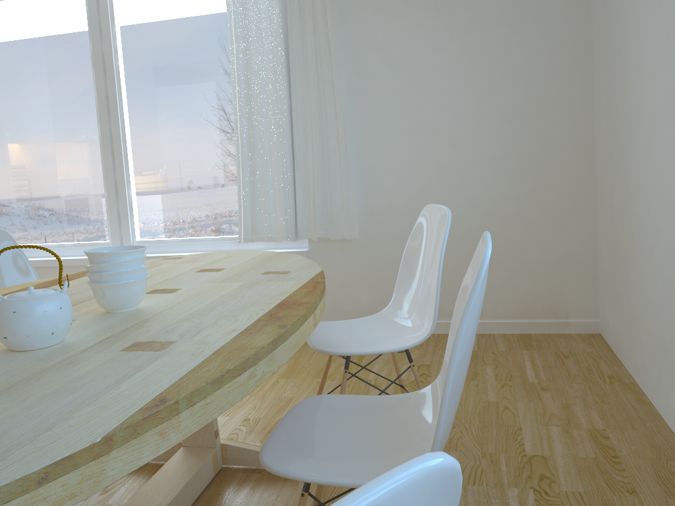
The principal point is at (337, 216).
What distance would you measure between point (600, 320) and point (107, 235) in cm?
325

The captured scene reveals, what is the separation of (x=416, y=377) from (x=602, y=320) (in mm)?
1830

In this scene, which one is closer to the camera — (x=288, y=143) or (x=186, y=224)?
(x=288, y=143)

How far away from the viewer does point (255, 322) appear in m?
1.28

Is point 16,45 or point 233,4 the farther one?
point 16,45

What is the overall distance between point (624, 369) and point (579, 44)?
68.7 inches

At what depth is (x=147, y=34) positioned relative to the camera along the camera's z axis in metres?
3.89

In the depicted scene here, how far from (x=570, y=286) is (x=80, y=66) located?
3502 millimetres

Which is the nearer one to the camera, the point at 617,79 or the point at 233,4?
the point at 617,79

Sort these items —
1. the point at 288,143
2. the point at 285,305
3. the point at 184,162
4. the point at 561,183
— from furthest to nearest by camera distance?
the point at 184,162 → the point at 288,143 → the point at 561,183 → the point at 285,305

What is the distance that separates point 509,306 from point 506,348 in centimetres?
34

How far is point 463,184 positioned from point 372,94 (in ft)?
2.51

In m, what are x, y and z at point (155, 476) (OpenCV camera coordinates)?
(-0.59, 0.84, 1.89)

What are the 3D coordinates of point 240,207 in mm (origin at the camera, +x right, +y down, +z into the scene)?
(-616, -57, 3722)

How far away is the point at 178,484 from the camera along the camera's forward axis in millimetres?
1829

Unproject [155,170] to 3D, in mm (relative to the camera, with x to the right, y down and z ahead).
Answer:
(-1238, -313, 3976)

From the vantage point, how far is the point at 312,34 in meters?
3.48

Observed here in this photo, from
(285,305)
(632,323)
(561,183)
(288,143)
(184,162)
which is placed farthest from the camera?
(184,162)

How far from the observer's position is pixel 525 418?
7.67 feet

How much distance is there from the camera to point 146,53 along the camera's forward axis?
3.91 meters

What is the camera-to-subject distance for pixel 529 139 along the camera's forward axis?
334 centimetres

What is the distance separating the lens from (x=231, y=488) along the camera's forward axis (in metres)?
1.96

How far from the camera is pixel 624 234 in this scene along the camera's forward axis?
2.71 m
